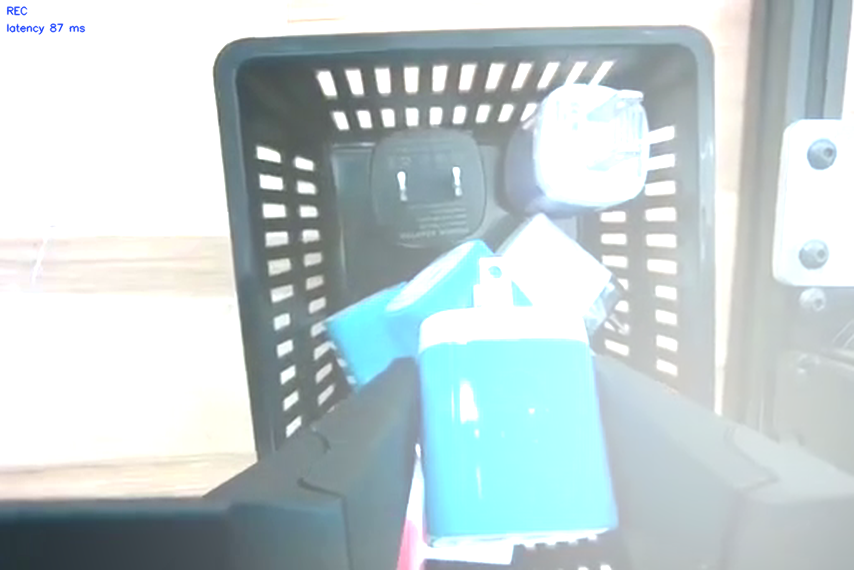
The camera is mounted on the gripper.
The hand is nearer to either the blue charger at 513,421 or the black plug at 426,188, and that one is the blue charger.
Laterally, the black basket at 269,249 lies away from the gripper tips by 5.8 centimeters to the left.
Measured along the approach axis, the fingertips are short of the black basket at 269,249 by 3.2 centimeters.
